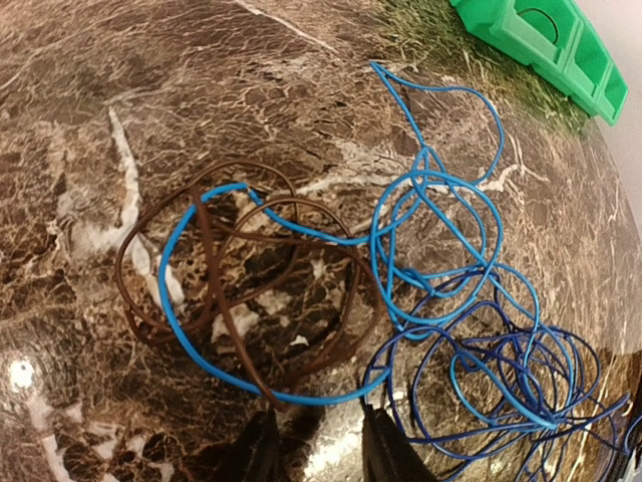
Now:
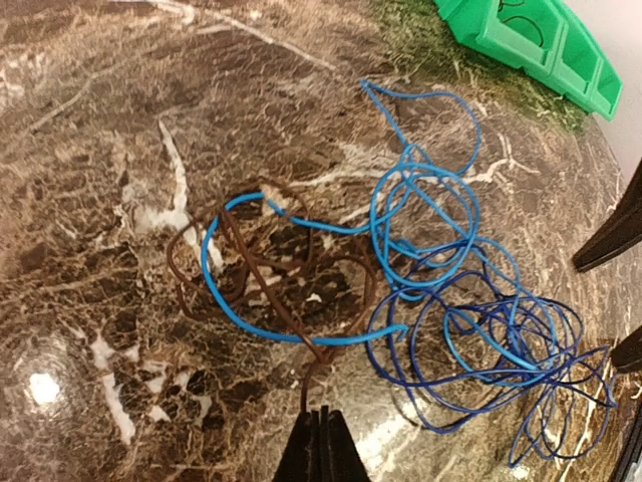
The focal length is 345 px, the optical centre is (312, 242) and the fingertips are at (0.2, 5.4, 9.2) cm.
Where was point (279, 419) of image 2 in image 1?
out of view
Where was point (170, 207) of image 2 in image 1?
[116, 223]
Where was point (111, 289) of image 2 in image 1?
[45, 332]
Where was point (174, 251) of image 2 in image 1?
[124, 279]
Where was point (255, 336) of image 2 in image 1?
[225, 392]
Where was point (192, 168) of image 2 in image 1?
[147, 170]
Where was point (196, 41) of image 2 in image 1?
[165, 9]
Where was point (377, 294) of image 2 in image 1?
[376, 332]
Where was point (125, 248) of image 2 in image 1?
[60, 278]
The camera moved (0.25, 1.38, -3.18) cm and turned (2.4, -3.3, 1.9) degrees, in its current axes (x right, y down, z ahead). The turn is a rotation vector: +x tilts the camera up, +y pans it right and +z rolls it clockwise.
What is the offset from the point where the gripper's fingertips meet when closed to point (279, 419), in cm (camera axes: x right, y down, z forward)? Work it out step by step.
Same point in image 1: out of view, so can't triangulate
Depth by eye ≈ 11.9 cm
Right of the camera ≈ -1.2 cm
Down from the camera ≈ 6.7 cm
From the fingertips = (right, down, depth) - fingertips = (-1.2, 6.7, 11.9) - (0.2, 5.4, 9.2) = (-1.4, 1.3, 2.7) cm
Between the fingers? no
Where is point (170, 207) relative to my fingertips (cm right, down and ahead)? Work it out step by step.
Same point in image 1: (116, 223)
Lens distortion: noticeable, but triangulation still works here
Corrected for the turn = (116, 223) rotated by (-2.4, 3.3, -1.9) degrees = (141, 244)
Shift in y = 244 - 207 = 37 px
Pixels from centre = 244 - 242 = 2 px
Depth = (focal length · move down - pixels from centre · move ahead) / shift = (345 · 1.38 - 2 · (-3.18)) / 37 = (476.1 - (-6.36)) / 37 = 482.46 / 37 = 13.0 cm
Right of the camera ≈ -5.7 cm
Down from the camera ≈ -1.4 cm
From the fingertips = (right, down, depth) - fingertips = (-5.7, -1.4, 13.0) - (0.2, 5.4, 9.2) = (-5.9, -6.8, 3.8) cm
Between the fingers? no
